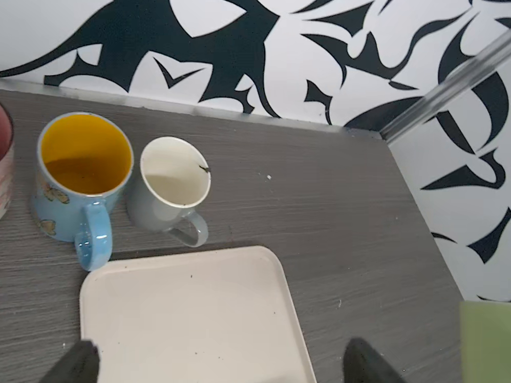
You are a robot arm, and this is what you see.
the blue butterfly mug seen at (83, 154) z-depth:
35.9 cm.
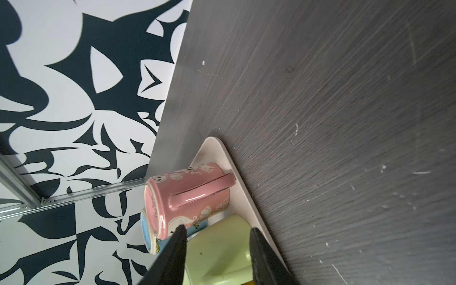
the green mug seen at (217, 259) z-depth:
19.7 cm.
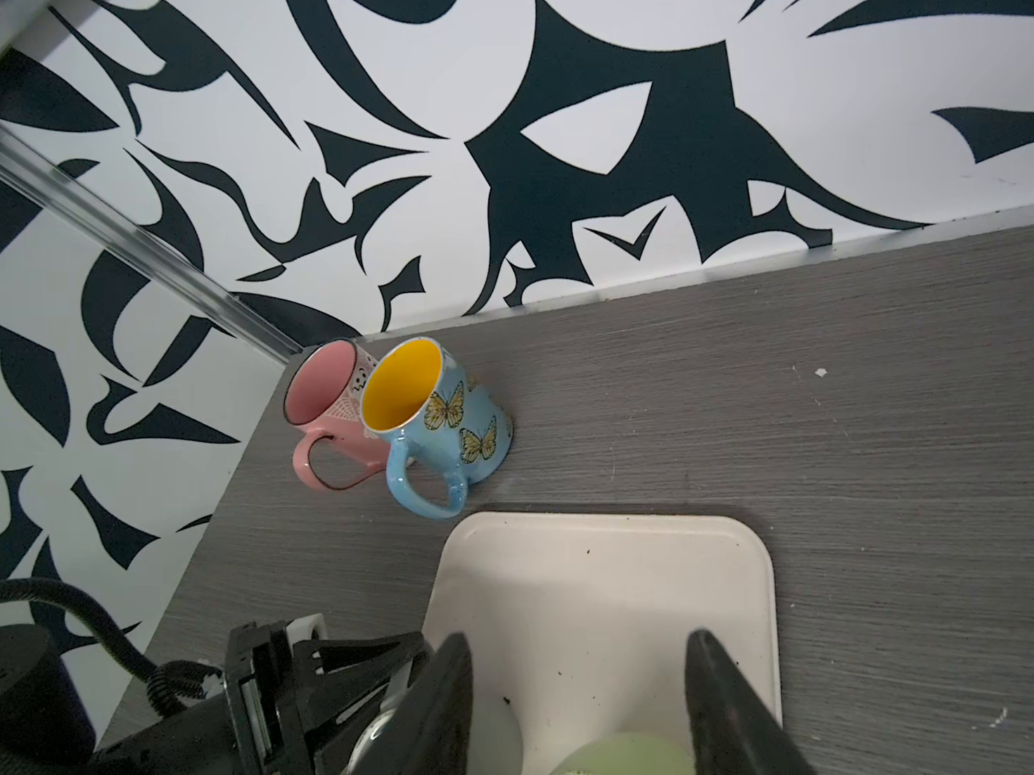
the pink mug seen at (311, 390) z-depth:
45.2 cm.
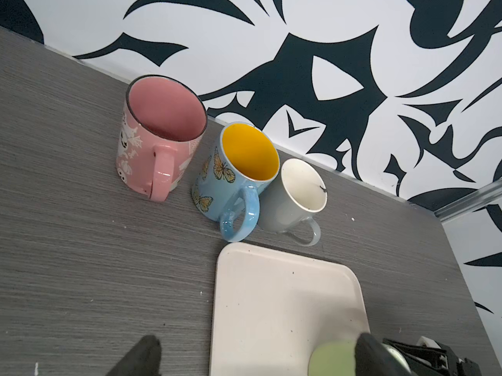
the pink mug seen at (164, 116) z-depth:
32.7 cm.
